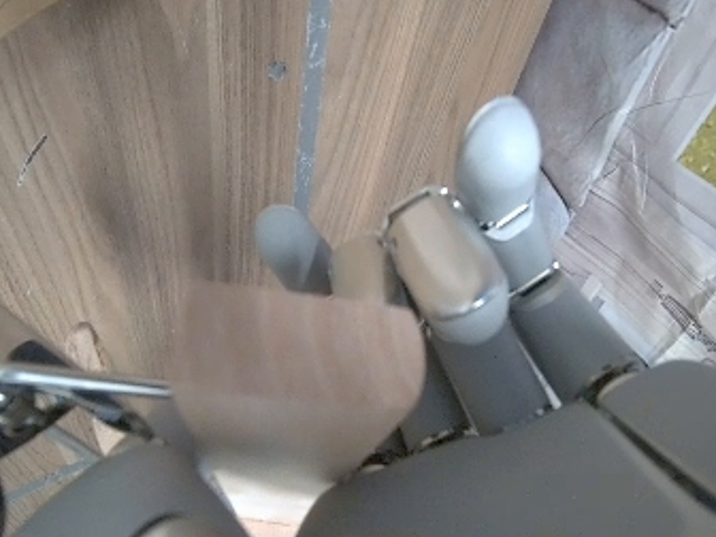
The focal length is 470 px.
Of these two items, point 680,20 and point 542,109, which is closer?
point 680,20

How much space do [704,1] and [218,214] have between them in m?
0.42

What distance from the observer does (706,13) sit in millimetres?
382

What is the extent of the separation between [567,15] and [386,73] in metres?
0.21

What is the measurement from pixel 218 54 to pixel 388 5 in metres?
0.14

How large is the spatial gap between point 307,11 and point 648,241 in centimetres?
37.4

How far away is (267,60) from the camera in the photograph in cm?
36.1

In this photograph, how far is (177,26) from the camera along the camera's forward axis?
1.034ft

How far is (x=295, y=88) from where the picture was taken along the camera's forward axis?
1.271ft

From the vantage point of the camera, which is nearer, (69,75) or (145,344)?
(69,75)

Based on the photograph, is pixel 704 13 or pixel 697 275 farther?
pixel 697 275

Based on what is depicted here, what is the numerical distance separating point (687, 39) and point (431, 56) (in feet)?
0.69

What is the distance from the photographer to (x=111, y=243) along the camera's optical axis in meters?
0.39

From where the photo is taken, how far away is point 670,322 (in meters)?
0.47

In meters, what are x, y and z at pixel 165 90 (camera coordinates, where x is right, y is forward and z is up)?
(-0.126, 0.335, 0.105)

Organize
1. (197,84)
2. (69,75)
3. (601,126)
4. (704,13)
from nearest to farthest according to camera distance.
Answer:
(69,75) < (197,84) < (704,13) < (601,126)

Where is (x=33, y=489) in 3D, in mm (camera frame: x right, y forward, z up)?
(-345, 508, -218)

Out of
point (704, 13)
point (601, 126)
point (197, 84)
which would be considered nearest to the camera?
point (197, 84)

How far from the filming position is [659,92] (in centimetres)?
42.5

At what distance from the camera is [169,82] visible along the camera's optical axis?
0.33m

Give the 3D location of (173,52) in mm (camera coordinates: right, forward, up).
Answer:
(-115, 323, 123)

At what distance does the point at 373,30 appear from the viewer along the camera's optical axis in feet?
1.29

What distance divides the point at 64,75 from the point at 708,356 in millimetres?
561
